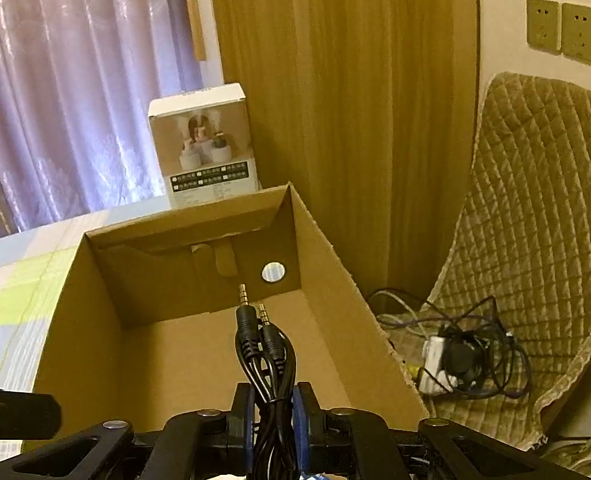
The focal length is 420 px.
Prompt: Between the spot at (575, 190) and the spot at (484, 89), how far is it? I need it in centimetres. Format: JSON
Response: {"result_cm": 33.4}

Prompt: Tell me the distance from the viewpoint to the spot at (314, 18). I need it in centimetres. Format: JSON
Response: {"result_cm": 65.5}

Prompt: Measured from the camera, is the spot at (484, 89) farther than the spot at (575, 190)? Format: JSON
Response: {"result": true}

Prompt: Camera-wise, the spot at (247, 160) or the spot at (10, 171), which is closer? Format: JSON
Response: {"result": "spot at (247, 160)"}

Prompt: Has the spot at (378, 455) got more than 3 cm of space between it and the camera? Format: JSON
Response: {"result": true}

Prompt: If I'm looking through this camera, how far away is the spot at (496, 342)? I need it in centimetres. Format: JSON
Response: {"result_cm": 71.7}

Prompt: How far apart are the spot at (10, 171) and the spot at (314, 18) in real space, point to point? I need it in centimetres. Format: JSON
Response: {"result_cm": 129.9}

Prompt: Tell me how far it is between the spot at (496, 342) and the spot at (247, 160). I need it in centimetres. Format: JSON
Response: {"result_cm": 54.1}

